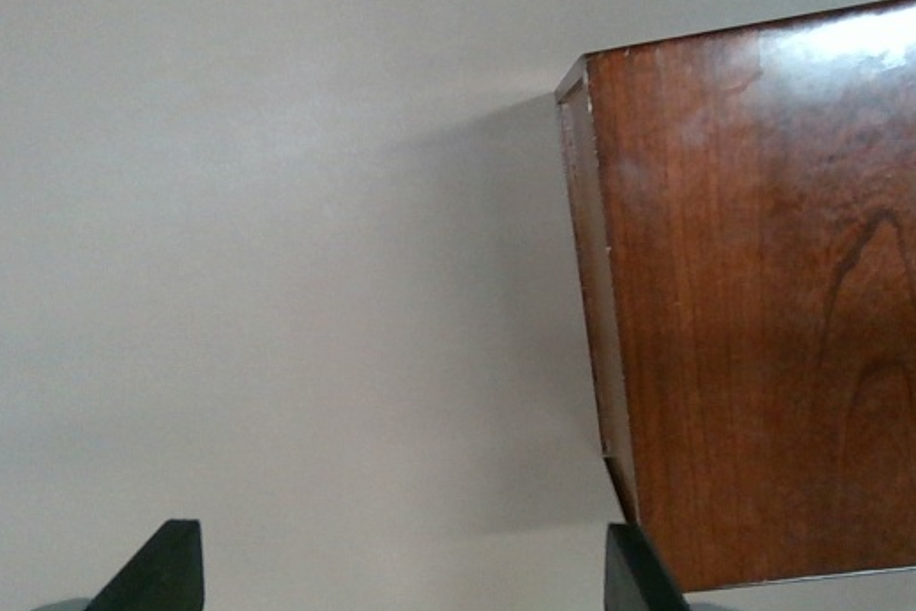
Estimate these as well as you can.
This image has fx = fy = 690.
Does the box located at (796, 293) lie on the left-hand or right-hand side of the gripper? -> right
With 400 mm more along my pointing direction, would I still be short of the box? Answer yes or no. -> No.
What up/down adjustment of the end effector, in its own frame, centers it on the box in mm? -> 45 up
